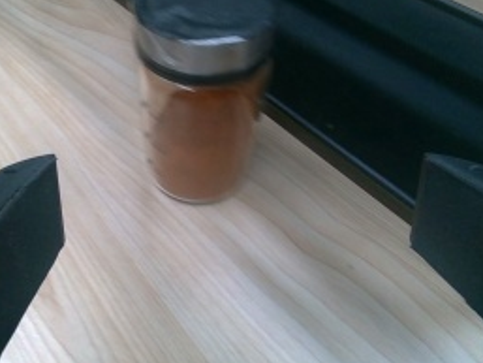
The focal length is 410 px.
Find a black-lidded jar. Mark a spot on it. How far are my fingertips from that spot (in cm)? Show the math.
Where the fingertips would meet: pixel (228, 167), depth ≈ 11.2 cm
Black-lidded jar: pixel (203, 6), depth ≈ 14.1 cm
Ahead = object depth − fingertip depth = 14.1 − 11.2 = 2.9 cm
Right of the fingertips ≈ -0.6 cm
Down from the fingertips ≈ -5.4 cm
Total distance = √(ahead² + right² + down²) = √(2.9² + (-0.6)² + (-5.4)²) = 6.2 cm
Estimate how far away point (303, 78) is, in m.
0.243
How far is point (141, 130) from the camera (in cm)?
21.8
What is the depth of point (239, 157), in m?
0.178
